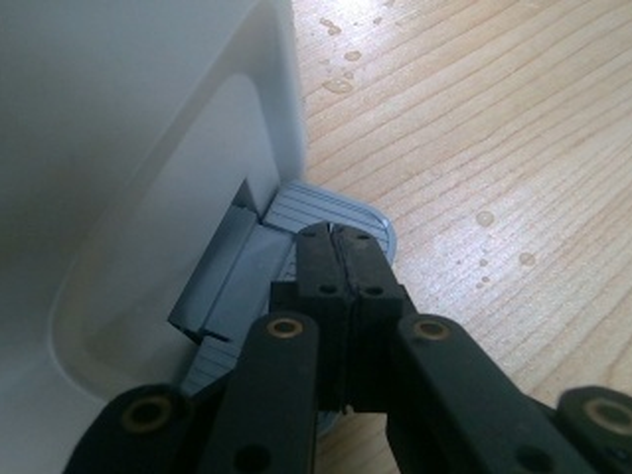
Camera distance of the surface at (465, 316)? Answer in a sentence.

The surface at (465, 316) is at a depth of 11.6 cm.

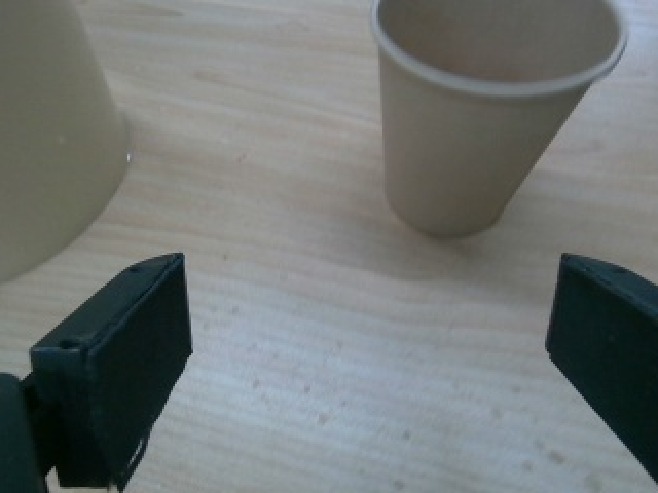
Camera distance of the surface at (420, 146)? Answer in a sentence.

The surface at (420, 146) is at a depth of 14.9 cm.

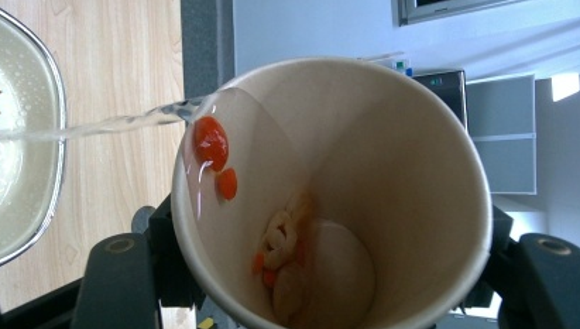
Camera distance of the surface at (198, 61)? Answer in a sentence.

The surface at (198, 61) is at a depth of 145.2 cm.

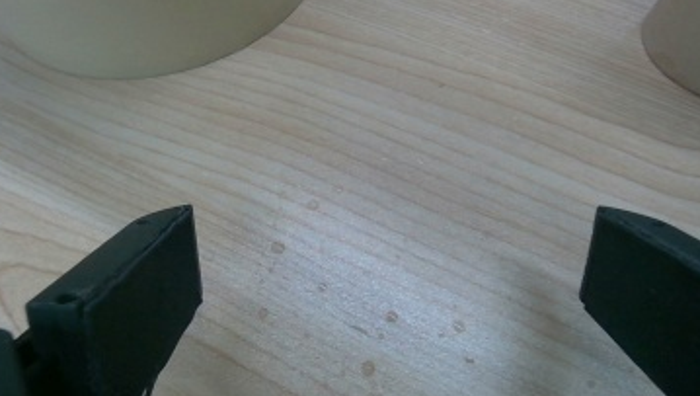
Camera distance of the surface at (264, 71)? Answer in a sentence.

The surface at (264, 71) is at a depth of 14.9 cm.

